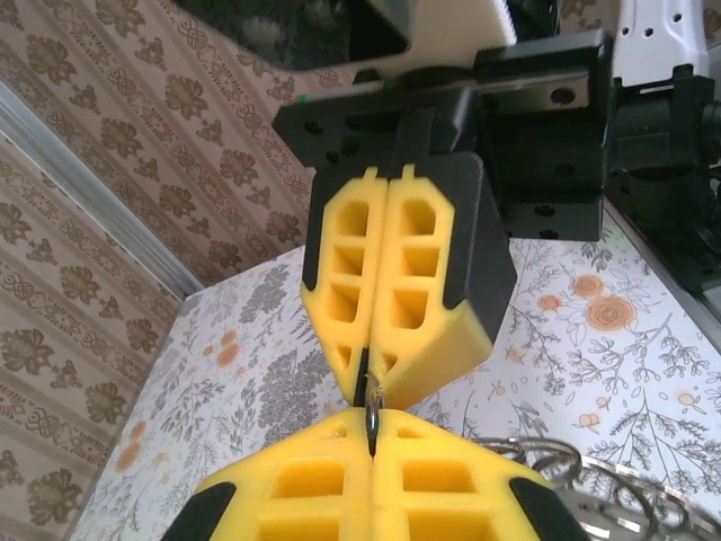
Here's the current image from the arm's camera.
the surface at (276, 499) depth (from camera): 60 mm.
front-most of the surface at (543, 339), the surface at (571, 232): The surface at (571, 232).
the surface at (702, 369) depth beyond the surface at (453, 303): 216 mm.
